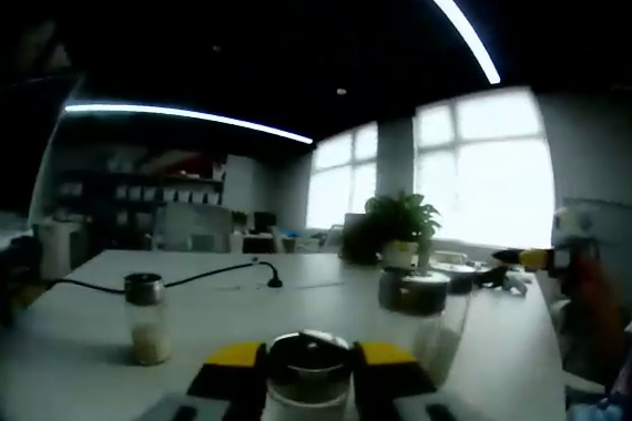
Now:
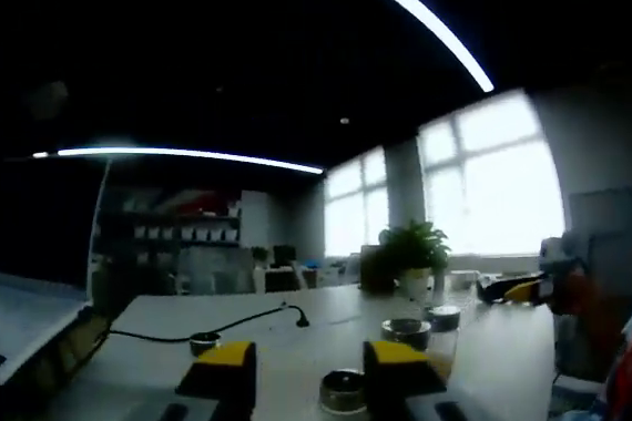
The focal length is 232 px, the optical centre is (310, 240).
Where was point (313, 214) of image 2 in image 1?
[298, 184]
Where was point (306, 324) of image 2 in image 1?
[279, 284]
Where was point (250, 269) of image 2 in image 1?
[228, 233]
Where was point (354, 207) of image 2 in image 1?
[341, 180]
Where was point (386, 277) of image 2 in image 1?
[368, 249]
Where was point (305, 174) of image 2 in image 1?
[294, 142]
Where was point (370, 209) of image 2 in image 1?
[357, 184]
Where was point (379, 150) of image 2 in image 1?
[373, 125]
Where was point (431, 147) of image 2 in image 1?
[427, 129]
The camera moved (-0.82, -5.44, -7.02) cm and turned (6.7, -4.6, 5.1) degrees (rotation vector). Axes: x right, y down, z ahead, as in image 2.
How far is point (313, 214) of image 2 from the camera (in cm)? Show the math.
Same point in image 1: (298, 184)
Lens distortion: small
Corrected for the turn = (298, 184) rotated by (-6.7, 4.6, -5.1) degrees = (313, 213)
Parallax in y = 213 - 214 = -1 px, too small to triangulate
Estimated depth ≈ 506.0 cm
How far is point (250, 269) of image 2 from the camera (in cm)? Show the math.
Same point in image 1: (228, 233)
Lens distortion: small
Corrected for the turn = (228, 233) rotated by (-6.7, 4.6, -5.1) degrees = (249, 266)
Parallax in y = 266 - 269 = -3 px, too small to triangulate
Estimated depth ≈ 153.1 cm
